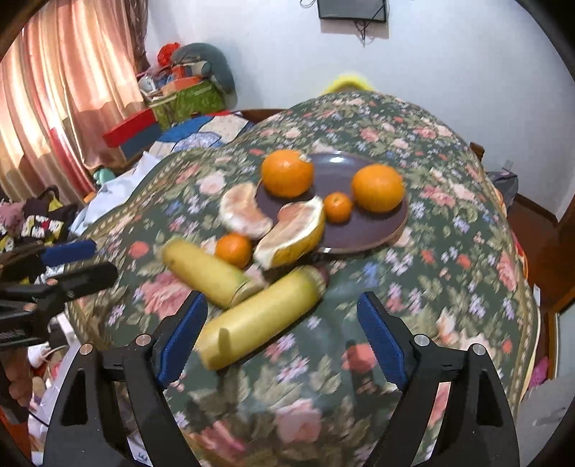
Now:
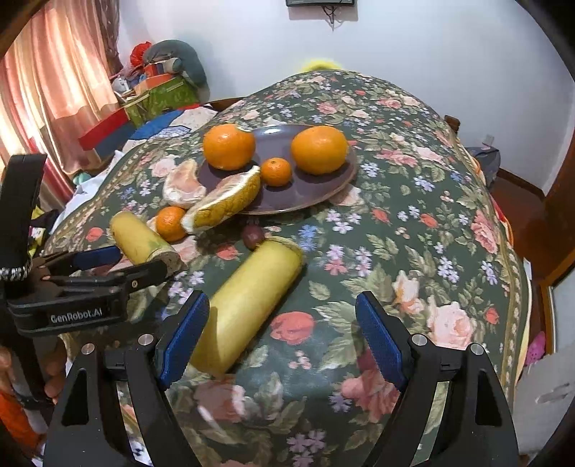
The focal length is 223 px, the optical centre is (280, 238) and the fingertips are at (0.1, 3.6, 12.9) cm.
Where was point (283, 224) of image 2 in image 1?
[346, 260]
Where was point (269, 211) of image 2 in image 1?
[336, 249]
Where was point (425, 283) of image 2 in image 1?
[460, 319]
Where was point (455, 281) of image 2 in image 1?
[482, 315]
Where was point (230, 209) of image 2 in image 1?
[306, 249]
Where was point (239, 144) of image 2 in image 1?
[301, 175]
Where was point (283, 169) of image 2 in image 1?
[344, 206]
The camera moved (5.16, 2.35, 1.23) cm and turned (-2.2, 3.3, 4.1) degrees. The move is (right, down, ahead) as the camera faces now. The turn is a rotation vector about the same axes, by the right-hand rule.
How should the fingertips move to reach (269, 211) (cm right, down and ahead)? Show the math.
In image 1: (336, 249)
Lens distortion: small
Without the rotation = (336, 249) rotated by (2.2, -3.3, -4.1) degrees = (323, 237)
Disparity in x = 323 − 269 = 54 px
Pixels from centre = 323 − 280 = 43 px
Depth = (focal length × move right − pixels from centre × move ahead) ÷ disparity = (223 × 5.16 − 43 × 1.23) ÷ 54 = (1150.68 − 52.89) ÷ 54 = 1097.79 ÷ 54 = 20.3 cm
Right of the camera = (x − centre x) × depth ÷ focal length = (269 − 280) × 20.3 ÷ 223 = -1.0 cm
Down from the camera = (y − centre y) × depth ÷ focal length = (211 − 238) × 20.3 ÷ 223 = -2.5 cm
From the fingertips = (right, down, depth) − fingertips = (-1.0, -2.5, 20.3) − (0.1, 3.6, 12.9) = (-1.1, -6.1, 7.4) cm
Between the fingers? no
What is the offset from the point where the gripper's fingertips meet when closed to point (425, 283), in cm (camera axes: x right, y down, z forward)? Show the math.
In image 1: (460, 319)
Lens distortion: too large to triangulate
Depth ≈ 15.9 cm
Right of the camera ≈ 12.4 cm
Down from the camera ≈ 3.9 cm
From the fingertips = (right, down, depth) − fingertips = (12.4, 3.9, 15.9) − (0.1, 3.6, 12.9) = (12.3, 0.3, 3.0) cm
Between the fingers? no
